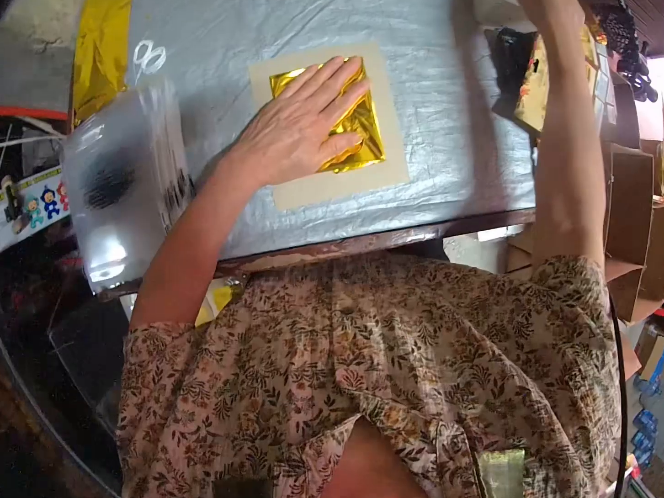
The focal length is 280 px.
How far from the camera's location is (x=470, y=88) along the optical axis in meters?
0.30

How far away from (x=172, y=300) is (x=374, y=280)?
0.25 metres

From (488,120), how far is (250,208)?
1.091ft

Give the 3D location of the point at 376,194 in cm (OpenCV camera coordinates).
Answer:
(5.4, -6.6, 33.6)

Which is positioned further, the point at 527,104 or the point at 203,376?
the point at 527,104

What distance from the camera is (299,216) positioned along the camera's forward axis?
13.23 inches

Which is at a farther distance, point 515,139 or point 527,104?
point 515,139

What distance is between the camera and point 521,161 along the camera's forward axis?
0.32 m

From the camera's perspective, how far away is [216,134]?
309 mm

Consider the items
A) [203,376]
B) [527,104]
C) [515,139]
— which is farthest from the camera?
[515,139]

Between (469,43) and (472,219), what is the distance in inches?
10.16

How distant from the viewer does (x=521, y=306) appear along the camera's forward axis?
21.7 centimetres

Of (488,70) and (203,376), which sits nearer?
(203,376)

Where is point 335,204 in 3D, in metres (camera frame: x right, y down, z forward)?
(0.004, -0.053, 0.336)

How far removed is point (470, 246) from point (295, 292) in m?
0.99

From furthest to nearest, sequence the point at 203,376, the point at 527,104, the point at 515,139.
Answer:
the point at 515,139 → the point at 527,104 → the point at 203,376

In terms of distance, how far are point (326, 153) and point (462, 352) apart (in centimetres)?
24.5

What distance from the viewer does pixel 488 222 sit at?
0.34m

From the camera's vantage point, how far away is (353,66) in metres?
0.29

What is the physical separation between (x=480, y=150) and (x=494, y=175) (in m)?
0.04

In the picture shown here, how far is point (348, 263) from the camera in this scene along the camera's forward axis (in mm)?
385

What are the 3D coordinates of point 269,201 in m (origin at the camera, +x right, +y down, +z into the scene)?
(-0.076, -0.057, 0.331)

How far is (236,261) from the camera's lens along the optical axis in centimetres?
33.3
